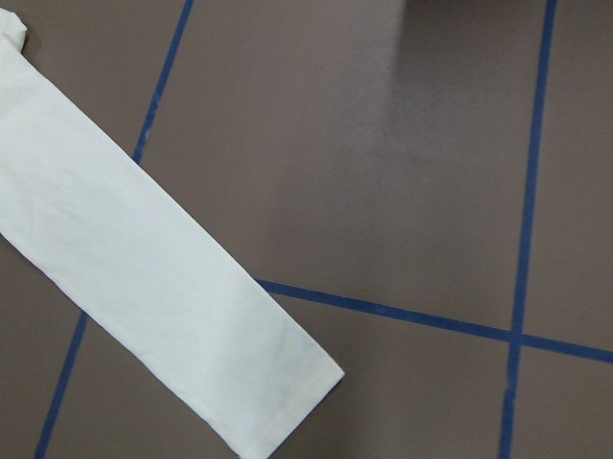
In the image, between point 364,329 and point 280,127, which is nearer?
point 364,329

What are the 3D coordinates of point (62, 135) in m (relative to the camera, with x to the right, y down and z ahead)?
(-0.271, -0.103, 0.490)

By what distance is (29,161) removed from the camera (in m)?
0.486

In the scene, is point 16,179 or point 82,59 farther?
point 82,59

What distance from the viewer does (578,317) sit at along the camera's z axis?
0.393 meters

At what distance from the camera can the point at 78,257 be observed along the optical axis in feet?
1.481

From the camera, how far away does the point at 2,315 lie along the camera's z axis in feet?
1.455

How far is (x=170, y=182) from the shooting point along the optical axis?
0.464 meters

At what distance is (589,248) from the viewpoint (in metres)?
0.407

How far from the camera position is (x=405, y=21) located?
0.486 m

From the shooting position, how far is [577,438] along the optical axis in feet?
1.210

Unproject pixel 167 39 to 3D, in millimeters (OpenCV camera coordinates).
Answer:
(-162, -217, 510)

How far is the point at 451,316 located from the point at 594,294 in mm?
128

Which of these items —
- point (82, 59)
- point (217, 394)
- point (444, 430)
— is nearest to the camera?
point (444, 430)

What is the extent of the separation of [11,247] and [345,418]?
380 mm

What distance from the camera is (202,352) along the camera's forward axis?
416 millimetres

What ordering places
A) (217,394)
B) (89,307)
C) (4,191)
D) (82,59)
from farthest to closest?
(82,59), (4,191), (89,307), (217,394)

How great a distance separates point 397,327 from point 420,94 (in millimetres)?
241

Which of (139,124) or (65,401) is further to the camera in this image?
(139,124)

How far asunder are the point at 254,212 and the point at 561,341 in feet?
1.004

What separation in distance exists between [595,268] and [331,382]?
0.261 m

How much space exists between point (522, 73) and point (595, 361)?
0.288 meters

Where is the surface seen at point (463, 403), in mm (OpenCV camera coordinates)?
(135, 152, 384)
